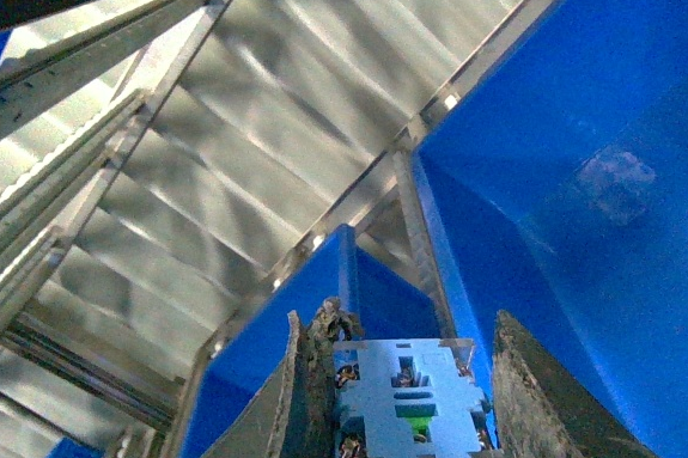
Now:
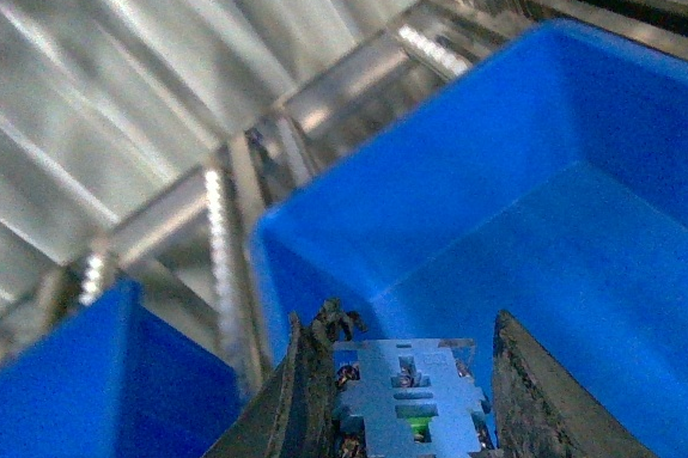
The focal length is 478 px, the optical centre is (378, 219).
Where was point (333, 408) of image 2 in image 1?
on the gripper
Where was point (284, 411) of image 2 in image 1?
on the gripper
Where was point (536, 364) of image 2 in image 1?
on the gripper
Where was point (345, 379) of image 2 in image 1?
on the gripper
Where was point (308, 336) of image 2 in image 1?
on the gripper
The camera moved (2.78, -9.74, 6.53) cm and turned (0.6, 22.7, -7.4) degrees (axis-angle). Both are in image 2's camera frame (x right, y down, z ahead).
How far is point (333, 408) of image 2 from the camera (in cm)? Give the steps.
In image 1: it moves with the camera, so can't triangulate
Estimated depth ≈ 8.2 cm
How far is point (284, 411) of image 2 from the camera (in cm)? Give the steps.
In image 1: it moves with the camera, so can't triangulate
Estimated depth ≈ 7.0 cm
